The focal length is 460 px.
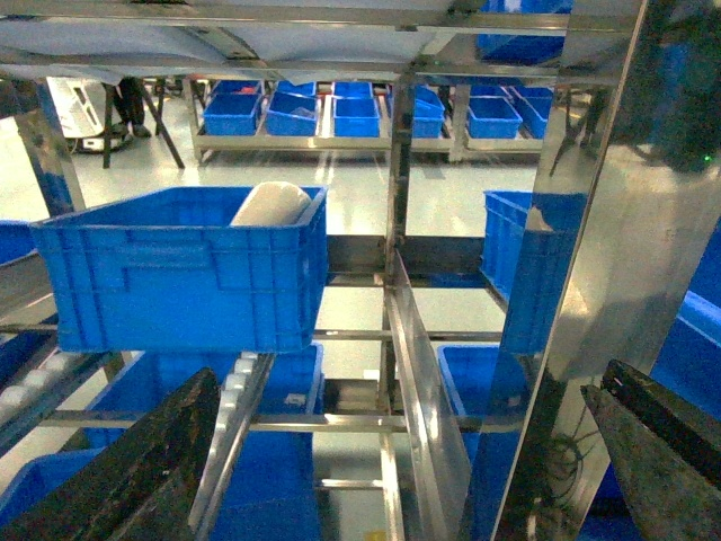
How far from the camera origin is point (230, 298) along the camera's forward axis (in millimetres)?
544

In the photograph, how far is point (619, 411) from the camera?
0.09m

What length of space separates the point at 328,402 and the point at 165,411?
1136 mm

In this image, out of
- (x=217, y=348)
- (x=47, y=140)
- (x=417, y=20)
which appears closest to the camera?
(x=417, y=20)

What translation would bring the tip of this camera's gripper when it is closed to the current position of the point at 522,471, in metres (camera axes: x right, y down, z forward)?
(0.051, 0.053, 0.080)

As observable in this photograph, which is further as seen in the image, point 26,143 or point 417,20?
point 26,143

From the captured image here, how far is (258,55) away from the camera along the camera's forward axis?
1.675 feet

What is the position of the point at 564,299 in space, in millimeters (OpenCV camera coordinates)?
(62, 6, 147)

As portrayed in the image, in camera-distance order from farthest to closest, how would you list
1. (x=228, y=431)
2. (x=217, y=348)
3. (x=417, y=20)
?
1. (x=217, y=348)
2. (x=228, y=431)
3. (x=417, y=20)

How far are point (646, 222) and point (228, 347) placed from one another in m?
0.52

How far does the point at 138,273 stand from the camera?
1.726 ft

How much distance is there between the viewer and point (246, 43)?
44.5cm

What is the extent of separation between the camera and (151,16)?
340 millimetres

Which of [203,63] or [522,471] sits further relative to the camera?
[203,63]

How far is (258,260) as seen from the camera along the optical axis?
53.1 cm

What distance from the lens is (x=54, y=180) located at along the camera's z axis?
0.84 m

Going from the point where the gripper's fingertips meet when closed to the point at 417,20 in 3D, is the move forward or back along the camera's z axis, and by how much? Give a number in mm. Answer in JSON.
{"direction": "forward", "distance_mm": 265}

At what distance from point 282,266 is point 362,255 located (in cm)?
42.9

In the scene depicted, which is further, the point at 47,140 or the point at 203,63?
the point at 47,140

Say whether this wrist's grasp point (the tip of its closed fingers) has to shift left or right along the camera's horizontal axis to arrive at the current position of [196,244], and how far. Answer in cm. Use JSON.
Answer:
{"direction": "left", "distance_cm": 20.7}

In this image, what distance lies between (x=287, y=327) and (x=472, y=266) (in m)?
0.49

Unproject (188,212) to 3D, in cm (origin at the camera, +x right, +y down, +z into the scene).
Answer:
(-36.6, -13.8, 91.2)

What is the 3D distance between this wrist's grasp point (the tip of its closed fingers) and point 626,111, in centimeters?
9.4

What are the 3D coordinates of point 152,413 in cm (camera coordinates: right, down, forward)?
(-3.9, 2.4, 8.2)

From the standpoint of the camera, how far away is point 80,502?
2.51 inches

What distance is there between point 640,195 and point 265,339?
496 millimetres

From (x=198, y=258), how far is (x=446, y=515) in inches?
14.59
